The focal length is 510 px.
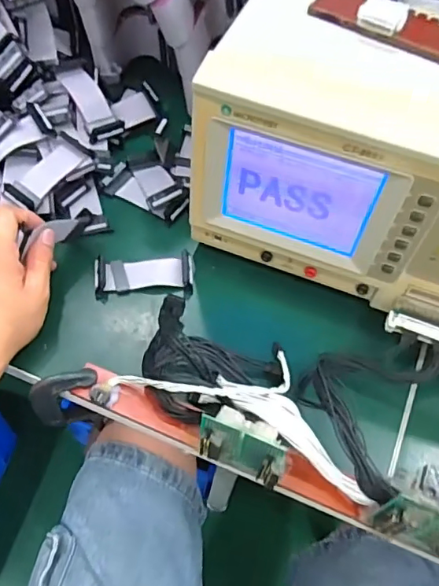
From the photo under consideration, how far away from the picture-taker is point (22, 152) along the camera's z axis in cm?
54.7

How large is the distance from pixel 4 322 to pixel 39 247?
0.078 m

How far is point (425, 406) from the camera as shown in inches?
18.29

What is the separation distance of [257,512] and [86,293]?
793 mm

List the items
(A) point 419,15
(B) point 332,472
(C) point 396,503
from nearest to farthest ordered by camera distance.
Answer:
(C) point 396,503 → (B) point 332,472 → (A) point 419,15

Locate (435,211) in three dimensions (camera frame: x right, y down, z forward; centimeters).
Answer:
(15.6, -5.5, 39.2)

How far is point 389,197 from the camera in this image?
15.63 inches

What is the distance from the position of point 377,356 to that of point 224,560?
800 mm

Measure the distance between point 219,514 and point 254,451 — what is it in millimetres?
782

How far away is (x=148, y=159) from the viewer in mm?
598

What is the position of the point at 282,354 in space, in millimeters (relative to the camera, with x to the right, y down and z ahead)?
(56, 57, 457)

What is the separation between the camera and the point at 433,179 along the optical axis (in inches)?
14.73

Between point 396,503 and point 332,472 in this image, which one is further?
point 332,472

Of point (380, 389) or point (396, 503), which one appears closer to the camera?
point (396, 503)

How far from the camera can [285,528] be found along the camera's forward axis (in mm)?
1071

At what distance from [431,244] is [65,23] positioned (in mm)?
563

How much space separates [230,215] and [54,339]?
0.646 feet

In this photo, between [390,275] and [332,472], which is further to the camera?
[390,275]

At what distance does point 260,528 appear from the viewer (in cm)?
106.8

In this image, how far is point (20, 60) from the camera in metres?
0.561

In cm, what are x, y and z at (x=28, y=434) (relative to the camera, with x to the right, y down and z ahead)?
(-43.3, 32.3, 110.2)

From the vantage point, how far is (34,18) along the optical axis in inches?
22.59

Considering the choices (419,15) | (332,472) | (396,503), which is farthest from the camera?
(419,15)
